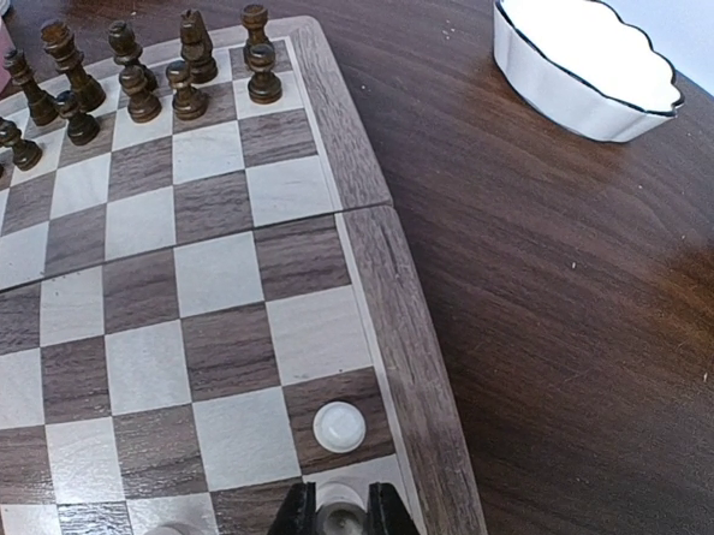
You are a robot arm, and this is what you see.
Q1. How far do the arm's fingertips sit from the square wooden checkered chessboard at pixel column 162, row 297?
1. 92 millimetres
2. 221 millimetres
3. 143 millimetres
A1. 1

